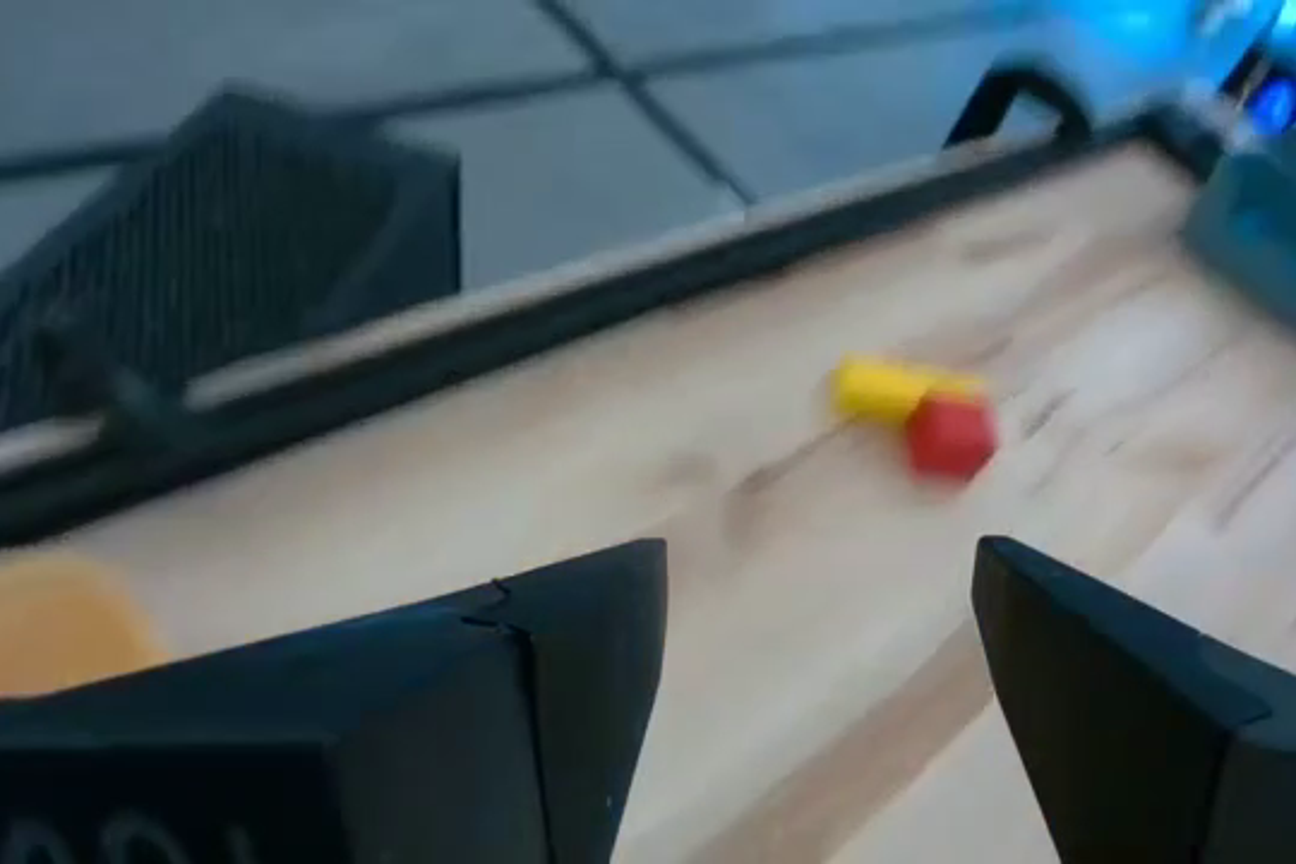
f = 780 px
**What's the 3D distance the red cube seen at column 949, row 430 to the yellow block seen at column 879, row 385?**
4.1 centimeters

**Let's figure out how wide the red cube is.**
4.1 centimeters

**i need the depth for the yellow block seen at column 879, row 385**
36.8 centimeters

